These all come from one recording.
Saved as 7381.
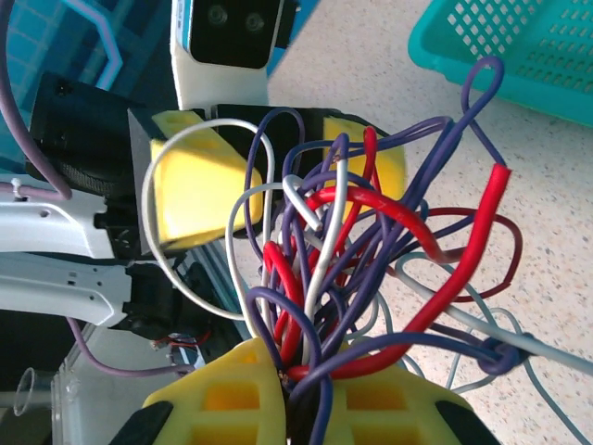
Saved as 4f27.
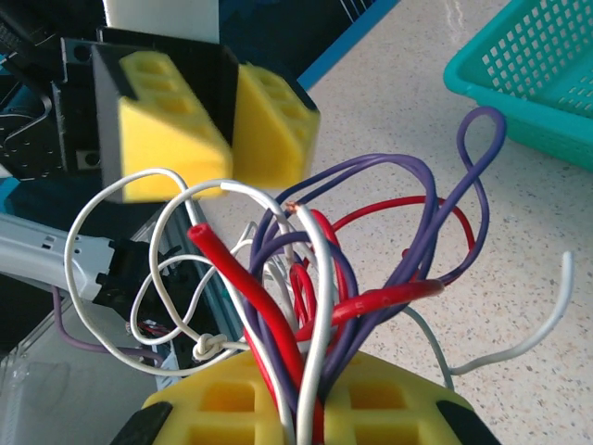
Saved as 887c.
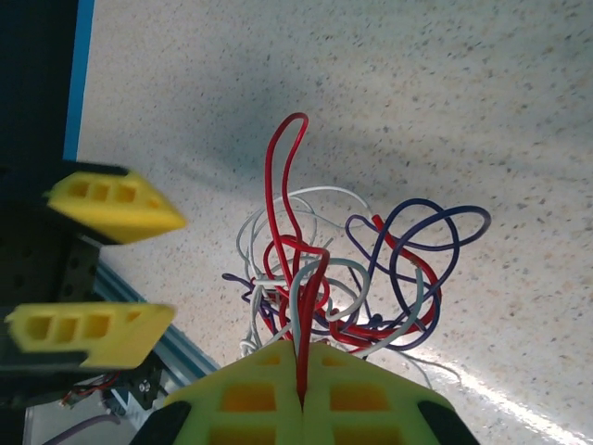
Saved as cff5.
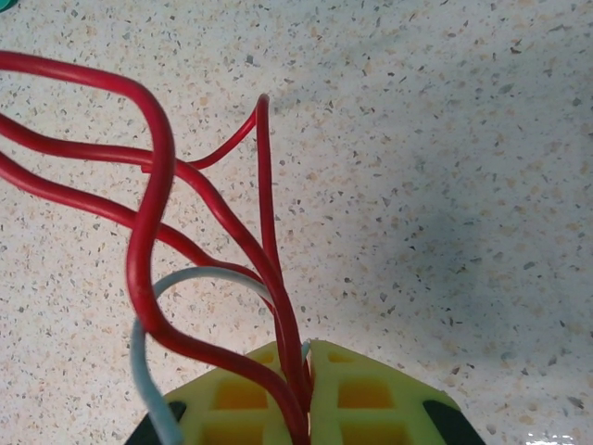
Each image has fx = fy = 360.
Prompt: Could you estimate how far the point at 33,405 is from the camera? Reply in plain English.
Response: Along the camera's viewing axis, the point at 33,405 is 0.192 metres out.

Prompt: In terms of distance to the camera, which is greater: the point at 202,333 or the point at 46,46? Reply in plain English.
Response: When the point at 202,333 and the point at 46,46 are compared by camera distance, the farther is the point at 46,46.

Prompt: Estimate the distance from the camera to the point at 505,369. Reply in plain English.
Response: In camera coordinates, the point at 505,369 has a depth of 0.118 metres.

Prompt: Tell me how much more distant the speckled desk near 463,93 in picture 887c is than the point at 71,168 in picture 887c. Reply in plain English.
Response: The distance from the camera to the speckled desk near 463,93 in picture 887c exceeds that to the point at 71,168 in picture 887c by 0.034 metres.

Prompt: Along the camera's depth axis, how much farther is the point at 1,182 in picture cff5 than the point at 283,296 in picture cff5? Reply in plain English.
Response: From the viewpoint, the point at 1,182 in picture cff5 is farther than the point at 283,296 in picture cff5 by approximately 0.134 metres.

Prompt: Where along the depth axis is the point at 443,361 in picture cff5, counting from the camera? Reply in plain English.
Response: The distance from the camera to the point at 443,361 in picture cff5 is 0.124 metres.

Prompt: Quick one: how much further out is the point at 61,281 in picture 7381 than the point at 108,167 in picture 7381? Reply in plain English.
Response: Subtracting the depth of the point at 108,167 in picture 7381 from that of the point at 61,281 in picture 7381 gives 0.171 metres.

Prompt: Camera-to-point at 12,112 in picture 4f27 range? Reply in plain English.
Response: The point at 12,112 in picture 4f27 lies at roughly 0.226 metres from the camera.

